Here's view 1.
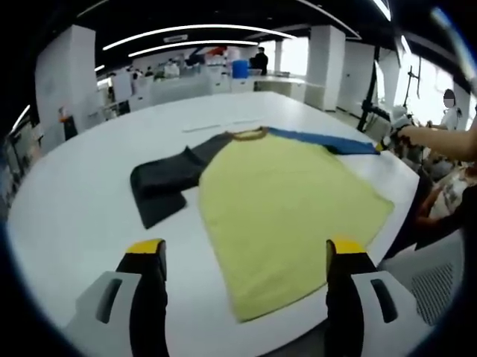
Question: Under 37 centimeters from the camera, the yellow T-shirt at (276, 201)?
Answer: Yep.

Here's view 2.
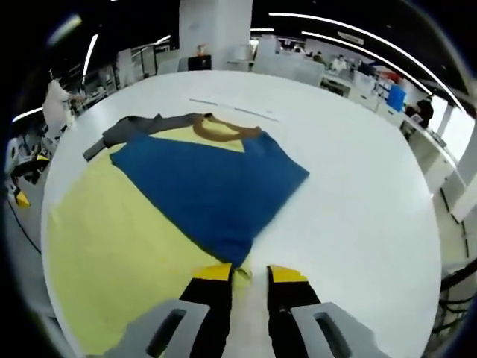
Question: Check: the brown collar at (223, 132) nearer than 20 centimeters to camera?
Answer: Nope.

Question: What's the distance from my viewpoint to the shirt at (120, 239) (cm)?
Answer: 13.0 centimeters.

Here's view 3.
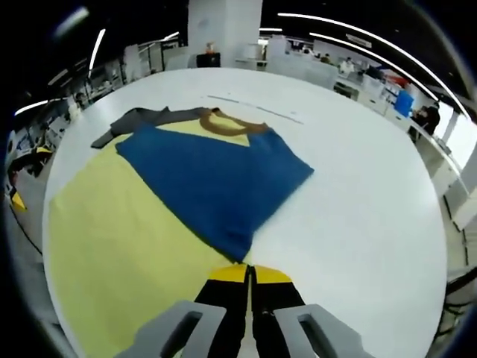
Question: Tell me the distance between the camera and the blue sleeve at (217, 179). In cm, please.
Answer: 17.3 centimeters.

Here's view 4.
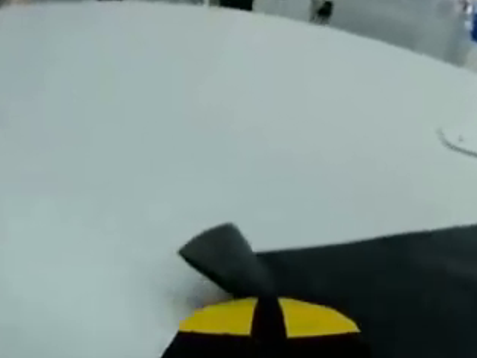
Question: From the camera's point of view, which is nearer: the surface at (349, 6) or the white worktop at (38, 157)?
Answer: The white worktop at (38, 157).

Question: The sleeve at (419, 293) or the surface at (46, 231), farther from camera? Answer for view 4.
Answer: The surface at (46, 231).

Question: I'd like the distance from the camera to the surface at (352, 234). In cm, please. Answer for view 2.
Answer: 14.5 centimeters.

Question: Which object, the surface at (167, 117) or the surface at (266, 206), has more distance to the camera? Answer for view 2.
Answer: The surface at (167, 117).

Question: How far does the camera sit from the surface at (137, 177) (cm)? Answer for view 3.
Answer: 17.4 centimeters.

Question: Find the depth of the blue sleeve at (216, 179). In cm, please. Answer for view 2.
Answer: 18.7 centimeters.

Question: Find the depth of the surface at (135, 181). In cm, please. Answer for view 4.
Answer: 27.7 centimeters.

